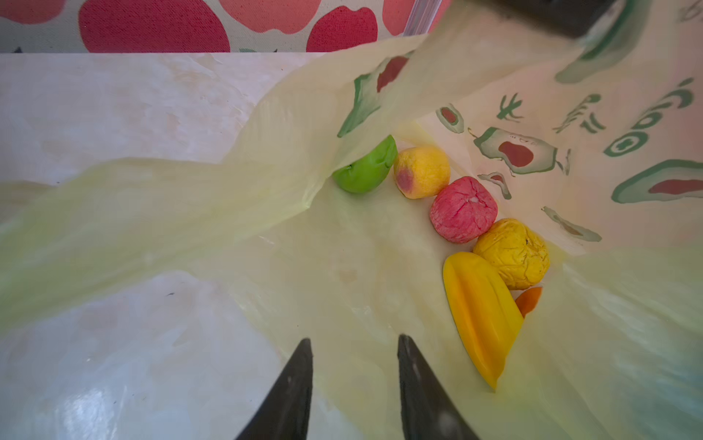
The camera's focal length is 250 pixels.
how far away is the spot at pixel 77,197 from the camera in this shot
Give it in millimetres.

The spot at pixel 77,197 sits about 208 mm away.

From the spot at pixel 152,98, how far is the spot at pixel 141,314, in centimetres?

approx 23.3 cm

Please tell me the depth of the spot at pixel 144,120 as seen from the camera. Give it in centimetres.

Looks like 26.9 cm.

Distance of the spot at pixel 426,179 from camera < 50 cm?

yes

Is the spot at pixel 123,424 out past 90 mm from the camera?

yes

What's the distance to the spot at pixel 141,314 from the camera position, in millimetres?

It's 183 mm away.

